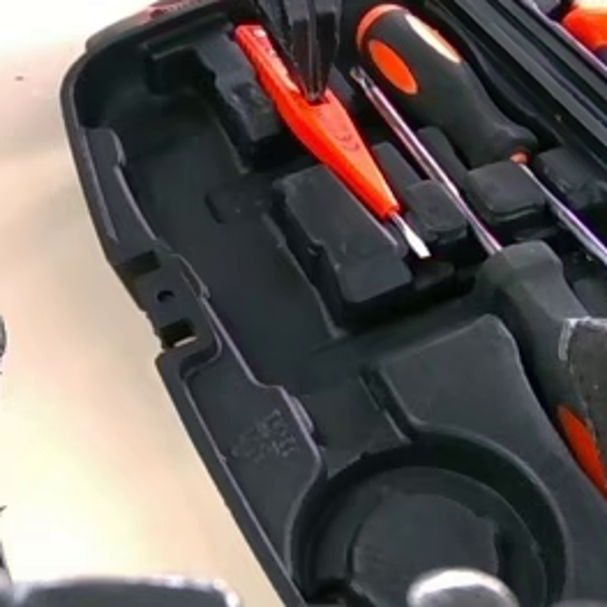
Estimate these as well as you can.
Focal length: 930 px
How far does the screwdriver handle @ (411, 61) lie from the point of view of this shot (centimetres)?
Maybe 28.4 centimetres.
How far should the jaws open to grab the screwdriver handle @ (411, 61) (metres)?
About 0.022 metres, judging by the image.
